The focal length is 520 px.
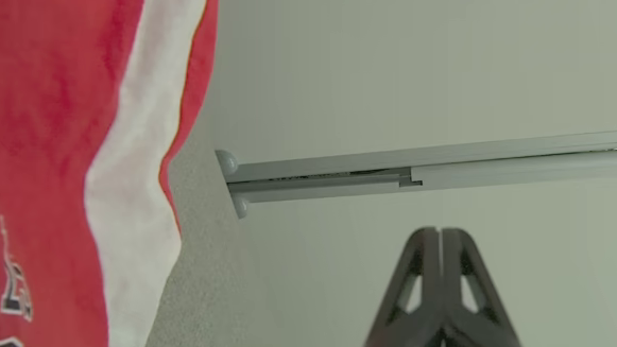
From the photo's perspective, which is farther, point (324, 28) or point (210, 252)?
point (324, 28)

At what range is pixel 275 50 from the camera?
2.319 ft

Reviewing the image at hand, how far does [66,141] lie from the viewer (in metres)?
0.175

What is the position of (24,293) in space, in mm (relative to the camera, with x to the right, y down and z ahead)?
(-69, 30, 151)

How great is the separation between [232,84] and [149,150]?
0.554 meters

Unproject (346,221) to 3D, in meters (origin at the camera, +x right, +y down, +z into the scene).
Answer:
(0.058, 0.074, 0.826)

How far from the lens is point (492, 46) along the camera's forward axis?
2.089ft

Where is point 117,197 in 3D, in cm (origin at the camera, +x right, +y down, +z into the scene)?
(-6.3, 0.8, 20.1)

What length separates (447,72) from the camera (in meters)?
0.669

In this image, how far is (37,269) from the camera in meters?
0.163

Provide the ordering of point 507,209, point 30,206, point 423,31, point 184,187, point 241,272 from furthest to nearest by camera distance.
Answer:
1. point 507,209
2. point 423,31
3. point 241,272
4. point 184,187
5. point 30,206

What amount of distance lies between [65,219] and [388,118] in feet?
1.890

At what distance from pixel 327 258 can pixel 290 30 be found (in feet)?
1.217

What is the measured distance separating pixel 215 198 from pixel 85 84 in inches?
8.76

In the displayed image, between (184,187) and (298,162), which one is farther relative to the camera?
(298,162)

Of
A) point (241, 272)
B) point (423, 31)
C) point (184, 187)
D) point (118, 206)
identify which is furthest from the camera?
point (423, 31)

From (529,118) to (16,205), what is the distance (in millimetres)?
639

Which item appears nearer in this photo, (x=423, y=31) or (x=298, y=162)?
(x=423, y=31)

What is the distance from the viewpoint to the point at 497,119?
0.684 m

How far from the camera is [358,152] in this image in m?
0.758

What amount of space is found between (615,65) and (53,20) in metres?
0.647

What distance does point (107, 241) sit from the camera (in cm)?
19.8

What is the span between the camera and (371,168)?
0.768 m
